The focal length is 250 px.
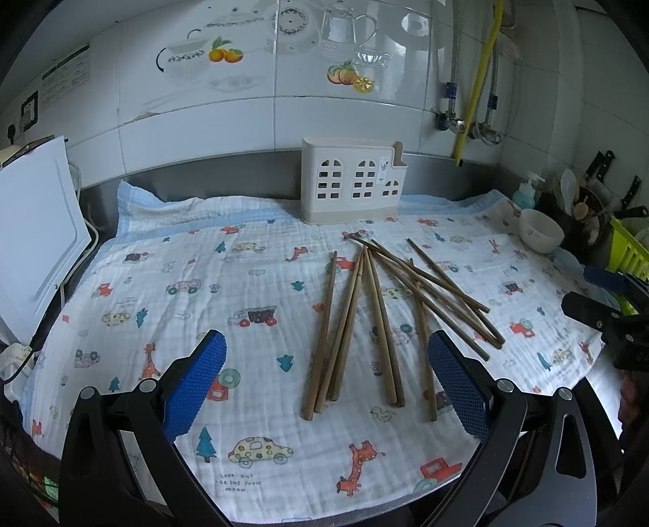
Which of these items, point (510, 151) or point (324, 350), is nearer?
point (324, 350)

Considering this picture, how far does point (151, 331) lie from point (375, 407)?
0.816ft

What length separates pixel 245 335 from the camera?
24.2 cm

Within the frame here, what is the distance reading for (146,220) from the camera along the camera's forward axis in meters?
0.389

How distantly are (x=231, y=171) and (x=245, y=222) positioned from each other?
0.109 meters

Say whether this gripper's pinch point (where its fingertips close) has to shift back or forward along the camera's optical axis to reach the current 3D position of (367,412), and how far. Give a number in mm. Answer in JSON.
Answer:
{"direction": "forward", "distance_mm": 53}

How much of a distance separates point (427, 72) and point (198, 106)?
483mm

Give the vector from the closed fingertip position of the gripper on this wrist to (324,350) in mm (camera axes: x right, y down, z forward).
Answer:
(-2, 51, 103)

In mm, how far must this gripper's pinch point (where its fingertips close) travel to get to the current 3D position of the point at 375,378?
118

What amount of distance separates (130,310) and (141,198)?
0.768ft

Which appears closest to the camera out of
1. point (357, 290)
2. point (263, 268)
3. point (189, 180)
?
point (357, 290)

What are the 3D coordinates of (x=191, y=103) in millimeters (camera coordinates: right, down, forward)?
(-248, -291, 342)

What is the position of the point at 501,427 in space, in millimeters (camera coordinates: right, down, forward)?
(48, 46, 44)

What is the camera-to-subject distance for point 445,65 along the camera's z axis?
0.393m

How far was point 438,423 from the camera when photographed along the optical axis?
0.170 meters

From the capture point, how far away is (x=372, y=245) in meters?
0.385

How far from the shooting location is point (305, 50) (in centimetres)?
33.6

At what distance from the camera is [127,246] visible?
13.71 inches

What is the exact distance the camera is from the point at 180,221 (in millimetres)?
413

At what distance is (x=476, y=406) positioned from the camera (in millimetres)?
61

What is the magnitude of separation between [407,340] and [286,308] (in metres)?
0.137

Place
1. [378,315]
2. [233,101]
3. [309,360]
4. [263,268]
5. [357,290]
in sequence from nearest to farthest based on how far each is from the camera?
[309,360]
[378,315]
[357,290]
[263,268]
[233,101]

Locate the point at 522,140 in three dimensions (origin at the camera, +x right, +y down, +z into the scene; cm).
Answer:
(55.2, -34.2, 47.9)

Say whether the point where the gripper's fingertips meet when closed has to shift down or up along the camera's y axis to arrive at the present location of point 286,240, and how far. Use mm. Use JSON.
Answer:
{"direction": "up", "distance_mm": 68}

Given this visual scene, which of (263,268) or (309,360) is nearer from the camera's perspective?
(309,360)

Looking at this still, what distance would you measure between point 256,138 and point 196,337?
371 millimetres

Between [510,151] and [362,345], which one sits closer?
[362,345]
